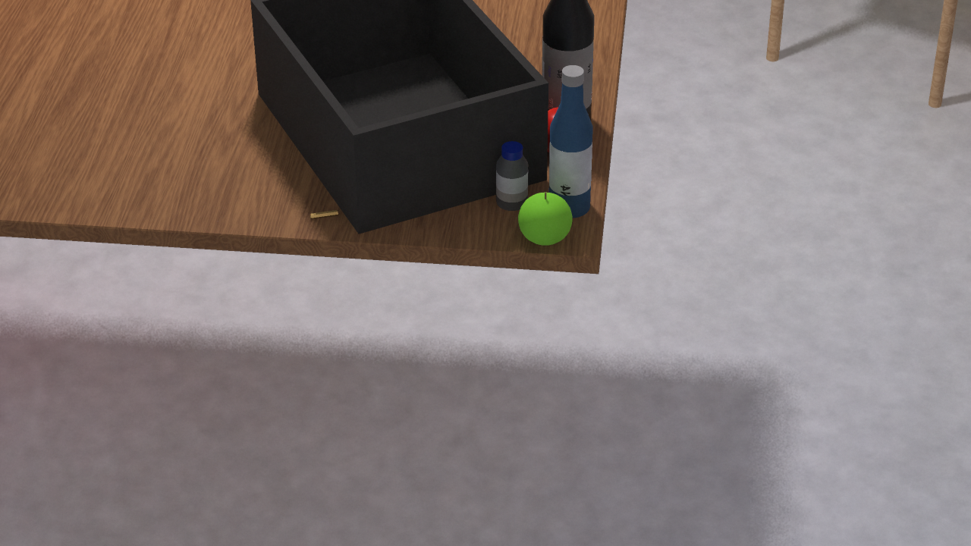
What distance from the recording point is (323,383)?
3.836 meters

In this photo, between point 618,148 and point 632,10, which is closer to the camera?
point 618,148

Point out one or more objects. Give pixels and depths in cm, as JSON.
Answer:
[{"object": "bottle", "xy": [571, 145], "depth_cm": 293.4}]

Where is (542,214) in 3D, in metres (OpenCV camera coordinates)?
(0.080, -0.081, 2.917)

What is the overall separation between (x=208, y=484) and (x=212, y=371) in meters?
0.298

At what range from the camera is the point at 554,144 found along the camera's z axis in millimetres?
2947

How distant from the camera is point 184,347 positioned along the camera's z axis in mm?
3916

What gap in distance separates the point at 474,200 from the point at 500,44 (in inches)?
9.20

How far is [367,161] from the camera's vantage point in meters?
2.918

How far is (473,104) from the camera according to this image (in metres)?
2.943

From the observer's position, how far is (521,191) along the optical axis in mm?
3012

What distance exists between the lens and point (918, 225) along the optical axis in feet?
13.791

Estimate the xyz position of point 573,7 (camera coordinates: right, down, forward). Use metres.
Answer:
(0.127, -0.386, 3.054)

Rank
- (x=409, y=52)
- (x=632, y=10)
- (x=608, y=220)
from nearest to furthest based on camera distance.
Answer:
(x=409, y=52) < (x=608, y=220) < (x=632, y=10)

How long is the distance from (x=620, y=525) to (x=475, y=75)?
84.3 centimetres

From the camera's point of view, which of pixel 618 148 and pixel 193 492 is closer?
pixel 193 492

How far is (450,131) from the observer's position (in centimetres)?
295.3

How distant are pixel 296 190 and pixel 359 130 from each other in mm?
220
